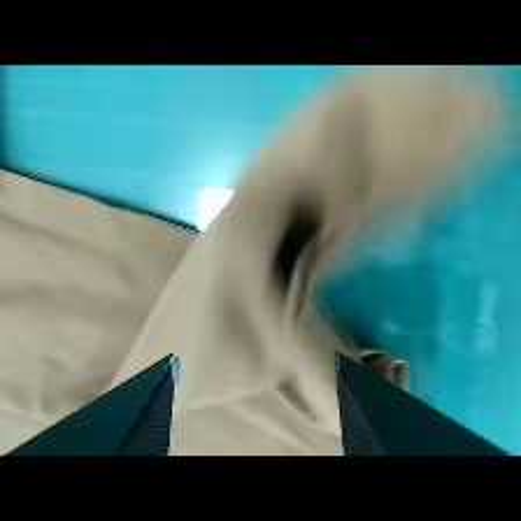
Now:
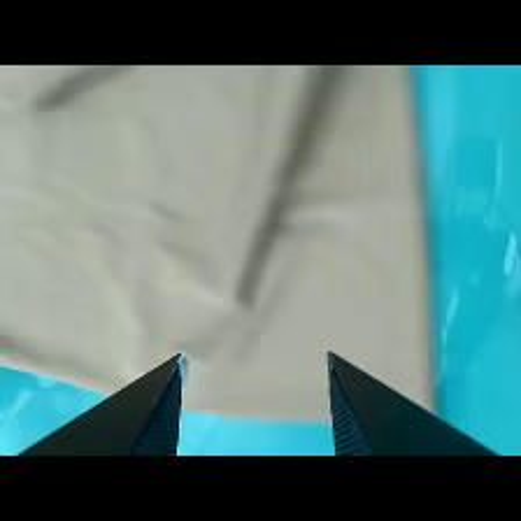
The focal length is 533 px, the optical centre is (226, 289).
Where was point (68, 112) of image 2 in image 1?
hidden
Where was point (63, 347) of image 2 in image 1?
out of view
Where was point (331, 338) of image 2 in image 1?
out of view
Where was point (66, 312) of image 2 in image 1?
out of view
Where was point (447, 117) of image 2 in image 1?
out of view
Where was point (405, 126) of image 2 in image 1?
out of view
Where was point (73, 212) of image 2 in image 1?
out of view
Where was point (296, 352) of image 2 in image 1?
out of view
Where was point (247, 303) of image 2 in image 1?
out of view
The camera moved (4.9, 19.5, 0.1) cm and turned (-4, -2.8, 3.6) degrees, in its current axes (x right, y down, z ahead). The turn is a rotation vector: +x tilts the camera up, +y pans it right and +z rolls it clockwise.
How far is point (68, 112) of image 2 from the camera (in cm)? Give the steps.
In image 1: hidden, so can't triangulate
Depth ≈ 36.5 cm
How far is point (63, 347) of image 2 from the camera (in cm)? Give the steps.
In image 1: out of view, so can't triangulate
Depth ≈ 40.8 cm
